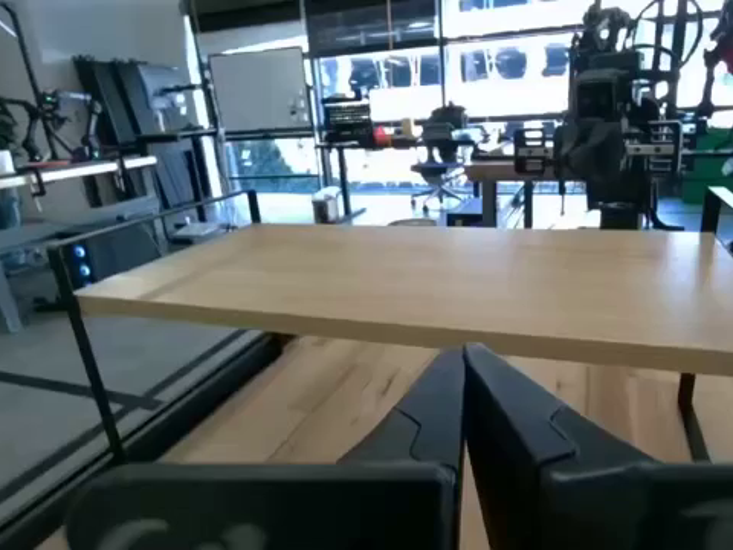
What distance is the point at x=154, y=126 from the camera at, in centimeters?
380.4
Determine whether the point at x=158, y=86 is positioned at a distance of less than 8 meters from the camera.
Yep.
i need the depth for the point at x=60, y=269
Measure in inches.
13.2
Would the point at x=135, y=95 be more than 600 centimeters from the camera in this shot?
Nope.
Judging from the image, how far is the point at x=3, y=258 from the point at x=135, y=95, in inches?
55.0
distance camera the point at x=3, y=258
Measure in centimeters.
341.4
